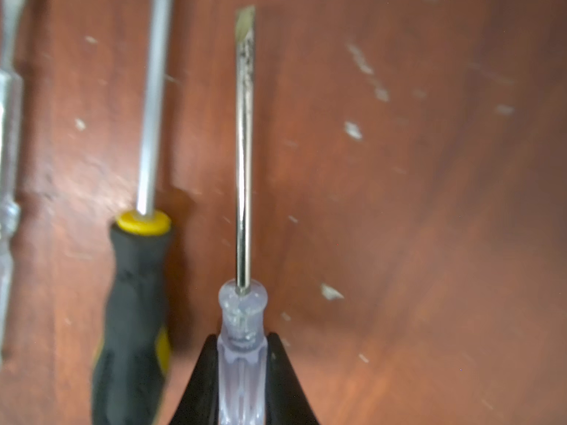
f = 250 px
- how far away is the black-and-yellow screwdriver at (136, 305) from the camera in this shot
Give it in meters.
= 0.067
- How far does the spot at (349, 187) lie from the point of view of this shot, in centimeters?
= 8.5
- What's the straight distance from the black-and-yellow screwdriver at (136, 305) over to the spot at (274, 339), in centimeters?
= 4.9
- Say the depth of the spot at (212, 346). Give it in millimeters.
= 84
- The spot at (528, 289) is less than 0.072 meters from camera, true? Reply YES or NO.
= NO.
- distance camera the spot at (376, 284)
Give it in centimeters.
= 10.1
